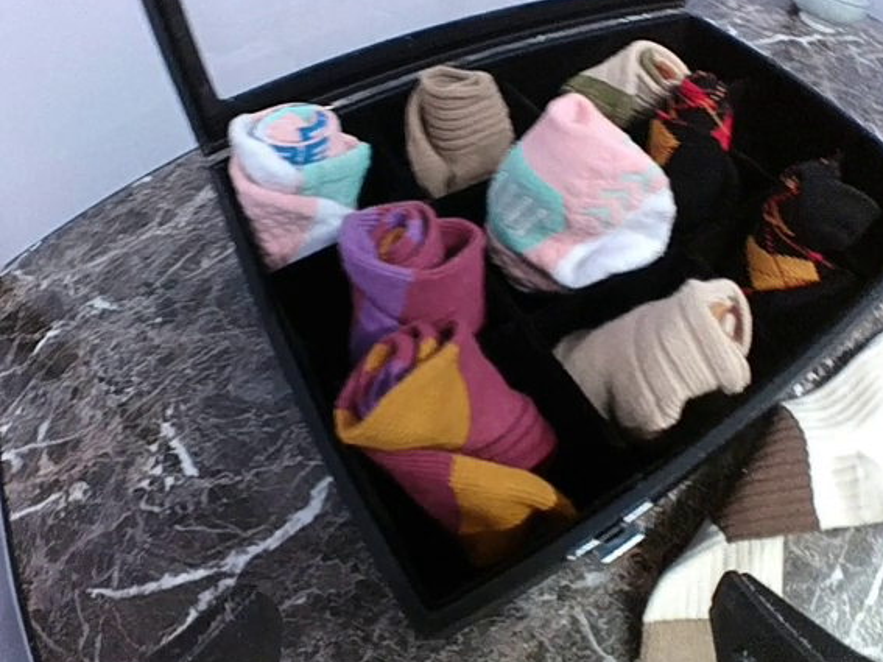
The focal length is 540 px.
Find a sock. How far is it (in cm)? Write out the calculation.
Location: (458, 125)
Edges: (406, 142), (507, 108)
Size in pixels = √((507 − 406)² + (142 − 108)²) = 107 px
Actual size ≈ 5.4 cm
Depth = focal length × actual size / size in pixels = 540 × 5.4 / 107 = 27.3 cm
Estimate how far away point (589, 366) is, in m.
0.201
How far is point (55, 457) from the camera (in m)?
0.235
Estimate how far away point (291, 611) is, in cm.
20.1
